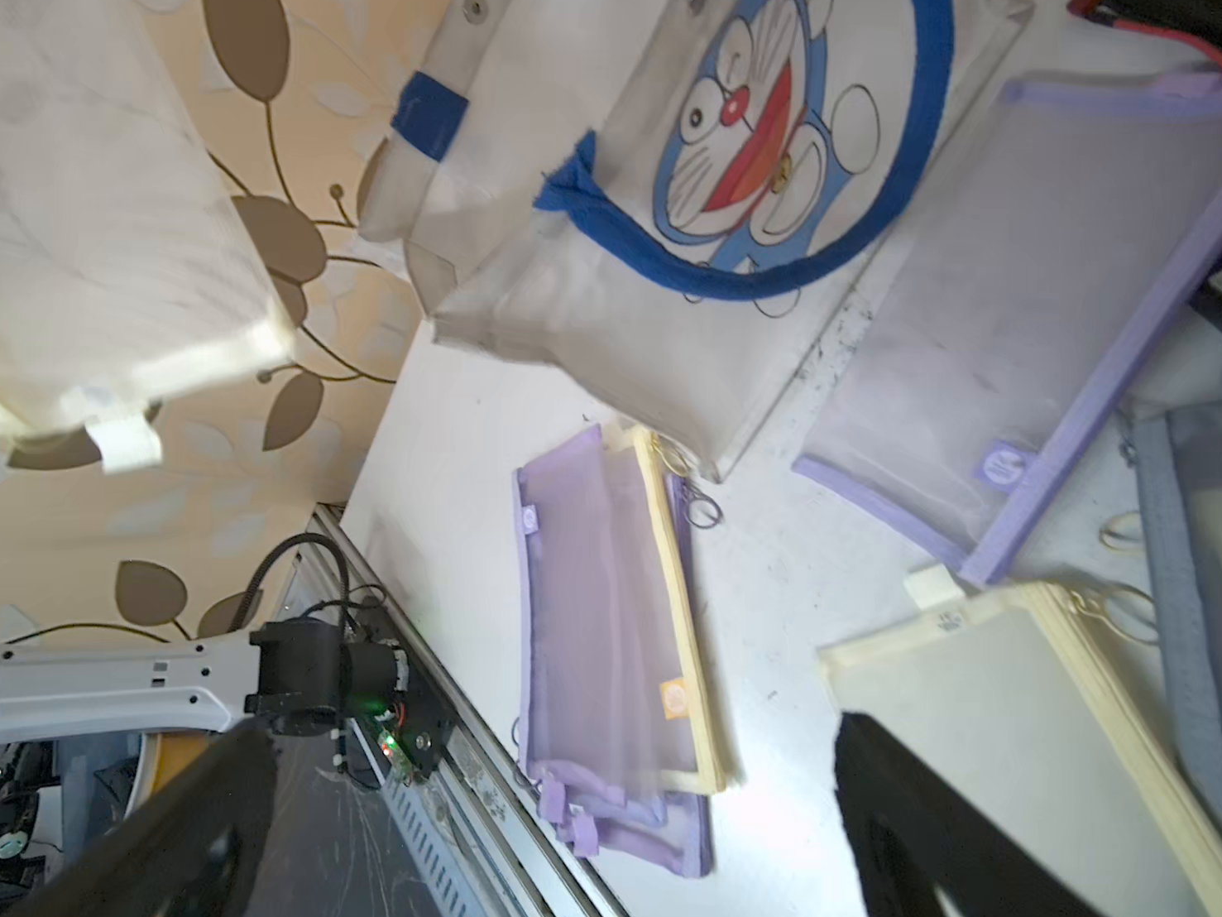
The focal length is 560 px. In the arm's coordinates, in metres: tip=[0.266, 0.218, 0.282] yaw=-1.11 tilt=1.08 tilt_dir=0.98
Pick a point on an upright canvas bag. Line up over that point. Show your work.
Upright canvas bag: pixel (596, 310)
Spot straight below the gripper: (911, 717)
Gap right in the image ≈ -0.065 m
Gap up in the image ≈ 0.172 m
Image right, in the arm's axes = (cos(yaw), sin(yaw)) = (cos(-1.11), sin(-1.11)) = (0.445, -0.896)
Image up, in the arm's axes = (-sin(yaw), cos(yaw)) = (0.896, 0.445)
Move = gap right × image right + gap up × image up = -0.065 × (0.445, -0.896) + 0.172 × (0.896, 0.445) = (0.125, 0.135) m
New position = tip + move = (0.266, 0.218) + (0.125, 0.135) = (0.391, 0.353) m
Length of the move = √(0.125² + 0.135²) = 0.184 m
Lined up before moving (within 0.02 m)? 0.184 ≥ 0.02, so no
